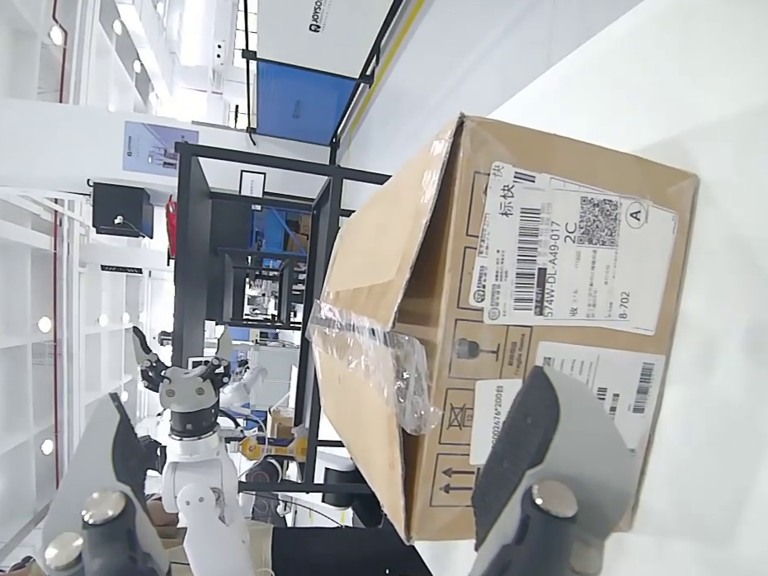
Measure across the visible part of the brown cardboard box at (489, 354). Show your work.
Actual span ≈ 23.2 cm
Opposite edges: (454, 538), (532, 130)
Span in pixels = √((532 - 454)² + (538 - 130)²) = 415 px
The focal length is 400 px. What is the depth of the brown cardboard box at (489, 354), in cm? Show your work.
Depth = focal length × actual span / span in pixels = 400 × 23.2 / 415 = 22.4 cm
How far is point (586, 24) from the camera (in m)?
1.14
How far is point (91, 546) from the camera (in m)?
0.07
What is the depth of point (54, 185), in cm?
345.9
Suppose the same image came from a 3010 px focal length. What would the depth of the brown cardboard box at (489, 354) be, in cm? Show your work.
Depth = focal length × actual span / span in pixels = 3010 × 23.2 / 415 = 168.3 cm
